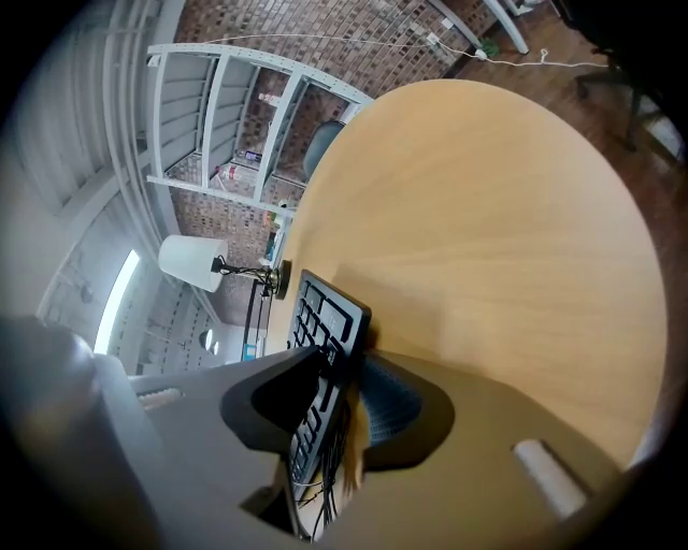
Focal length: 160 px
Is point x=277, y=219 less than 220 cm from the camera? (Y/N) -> Y
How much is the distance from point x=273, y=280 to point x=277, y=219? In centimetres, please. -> They're about 117.6 cm apart.
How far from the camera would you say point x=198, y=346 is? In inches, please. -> Somewhere near 153.1 in.
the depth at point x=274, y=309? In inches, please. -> Depth: 28.3 in.
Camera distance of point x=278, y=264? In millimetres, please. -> That's 1609 mm.
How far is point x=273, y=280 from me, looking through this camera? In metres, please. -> Looks like 0.482 m.
